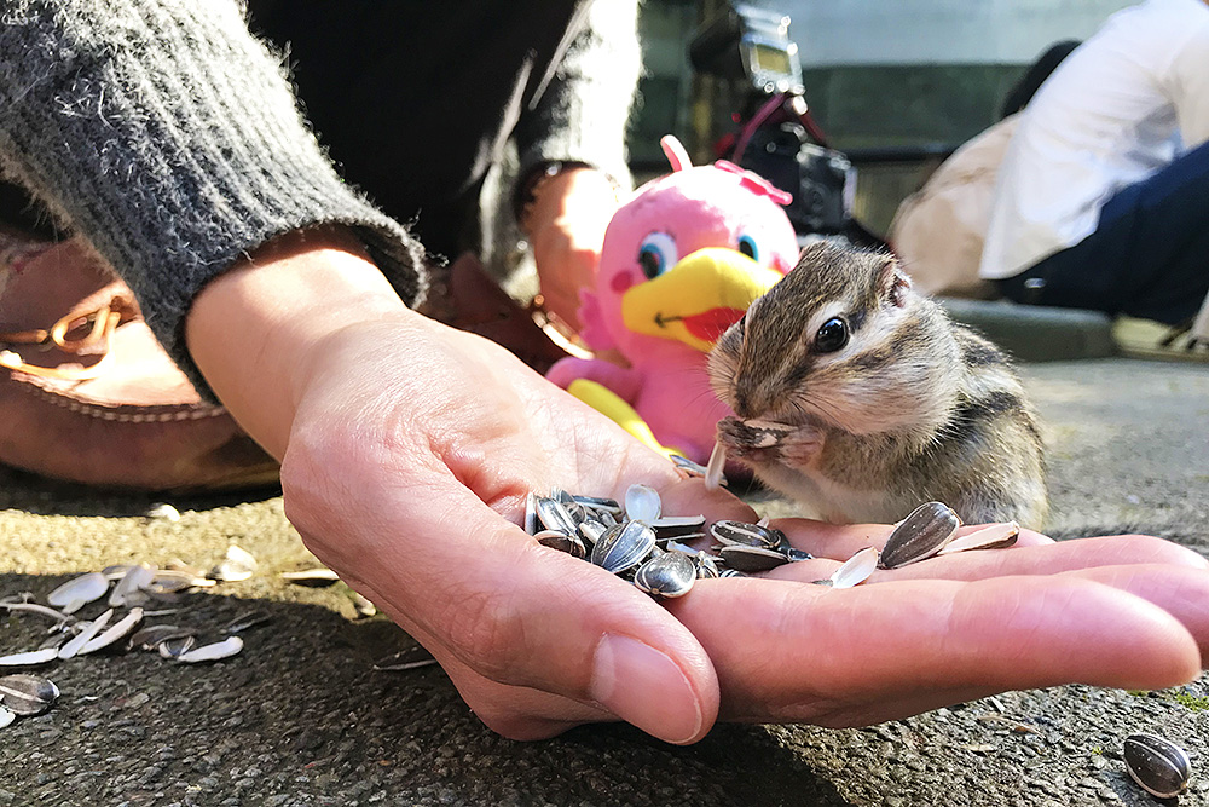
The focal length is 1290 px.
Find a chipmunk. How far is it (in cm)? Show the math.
Position in the image: (875, 398)
Endpoints: (733, 326), (1045, 488)
Size in pixels = sqrt((1045 - 733)^2 + (488 - 326)^2) = 352 px
Actual size ≈ 7.4 cm
Depth = focal length * actual size / size in pixels = 1290 * 7.4 / 352 = 27.1 cm
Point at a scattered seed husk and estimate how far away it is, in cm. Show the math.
Position in the image: (984, 539)
Endpoints: (936, 553), (1019, 530)
Size in pixels = sqrt((1019 - 936)^2 + (553 - 530)^2) = 86 px
Actual size ≈ 1.6 cm
Depth = focal length * actual size / size in pixels = 1290 * 1.6 / 86 = 24.0 cm
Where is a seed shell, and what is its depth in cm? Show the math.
Position in the image: (920, 535)
Endpoints: (880, 565), (952, 511)
Size in pixels = sqrt((952 - 880)^2 + (565 - 511)^2) = 90 px
Actual size ≈ 1.6 cm
Depth = focal length * actual size / size in pixels = 1290 * 1.6 / 90 = 22.9 cm
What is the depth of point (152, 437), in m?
0.360
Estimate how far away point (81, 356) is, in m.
0.372
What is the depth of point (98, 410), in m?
0.359
